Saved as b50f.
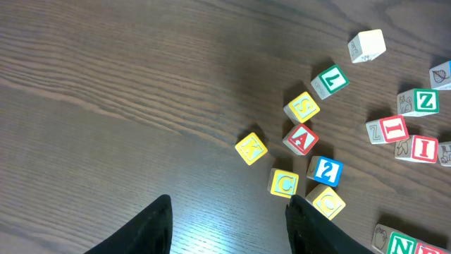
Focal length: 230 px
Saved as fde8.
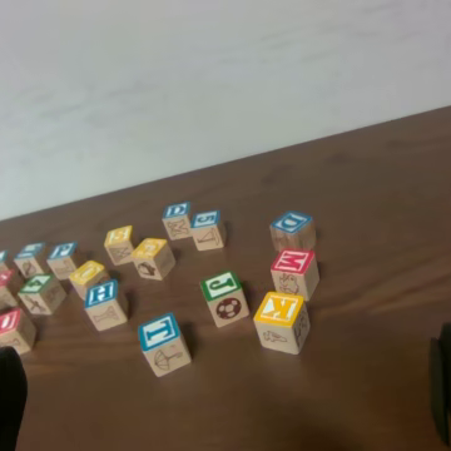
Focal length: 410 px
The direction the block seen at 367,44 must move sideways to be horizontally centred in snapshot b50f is left.
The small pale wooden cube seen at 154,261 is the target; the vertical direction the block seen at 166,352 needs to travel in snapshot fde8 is up.
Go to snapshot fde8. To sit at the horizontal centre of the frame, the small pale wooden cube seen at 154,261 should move right.
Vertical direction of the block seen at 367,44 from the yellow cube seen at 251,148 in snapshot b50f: up
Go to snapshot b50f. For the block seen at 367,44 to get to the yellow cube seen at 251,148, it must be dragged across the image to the left.
